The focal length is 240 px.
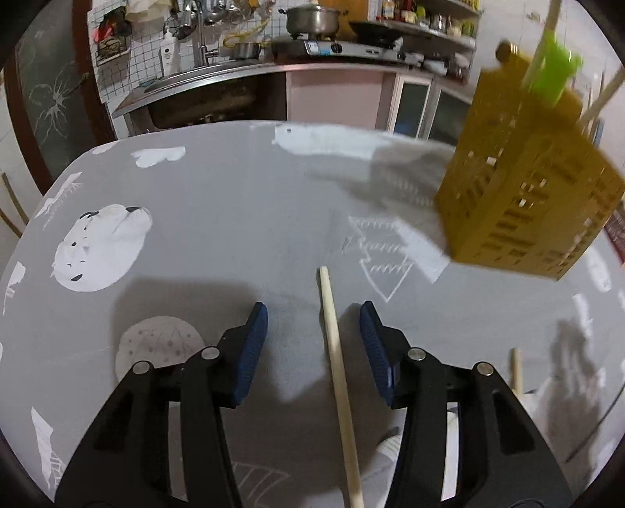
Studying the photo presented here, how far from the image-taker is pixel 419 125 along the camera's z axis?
4.137 feet

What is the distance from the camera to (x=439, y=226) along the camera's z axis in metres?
0.174

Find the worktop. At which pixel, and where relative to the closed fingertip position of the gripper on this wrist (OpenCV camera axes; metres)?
(219, 218), offset (-0.067, -0.057, 0.034)

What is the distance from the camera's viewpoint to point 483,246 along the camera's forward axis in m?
0.139

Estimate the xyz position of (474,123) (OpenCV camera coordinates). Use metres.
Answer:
(0.117, -0.091, 0.128)

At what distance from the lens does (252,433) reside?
0.085 m

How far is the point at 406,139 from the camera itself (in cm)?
25.0

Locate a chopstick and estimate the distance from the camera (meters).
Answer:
(338, 381), 0.103 meters

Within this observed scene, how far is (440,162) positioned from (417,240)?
0.415ft

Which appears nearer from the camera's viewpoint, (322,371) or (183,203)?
(322,371)

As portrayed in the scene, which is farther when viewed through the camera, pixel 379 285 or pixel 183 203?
pixel 183 203

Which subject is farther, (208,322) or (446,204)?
(446,204)

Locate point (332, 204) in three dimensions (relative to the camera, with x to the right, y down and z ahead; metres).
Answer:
(0.015, -0.033, 0.178)

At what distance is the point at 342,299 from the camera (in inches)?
5.20

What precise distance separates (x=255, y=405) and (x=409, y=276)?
11.6 centimetres

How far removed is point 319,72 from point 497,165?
0.940m

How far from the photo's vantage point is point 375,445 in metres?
0.083

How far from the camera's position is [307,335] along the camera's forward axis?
0.118 m

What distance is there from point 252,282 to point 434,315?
109 mm
